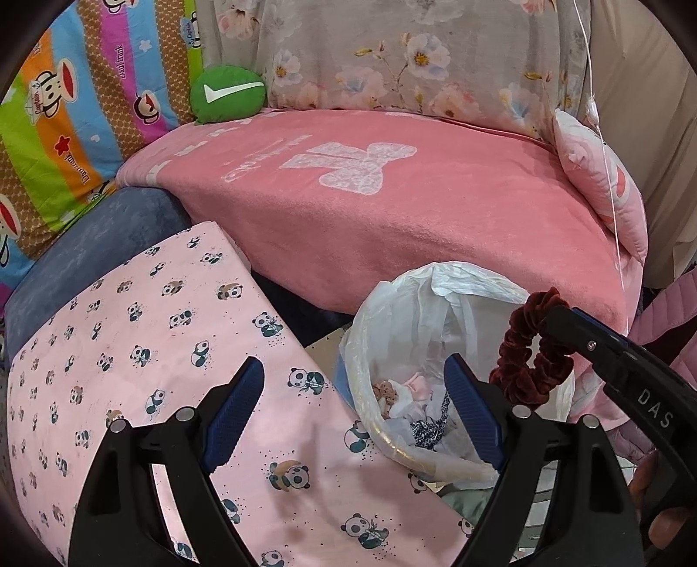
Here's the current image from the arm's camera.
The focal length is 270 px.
3D dist the surface at <258, 384> to the surface at <167, 117> - 47 in
camera range to the surface at <382, 446> - 7 in
the surface at <258, 384> z distance from camera - 4 in
the surface at <208, 261> observed depth - 14 in
the surface at <498, 301> camera distance - 12 in
